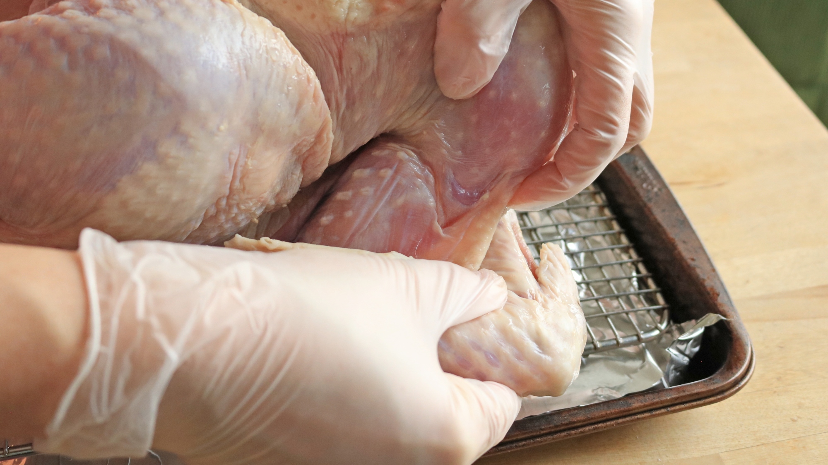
The camera sees the crumpled foil at (628, 368) at a depth of 46.2 cm.
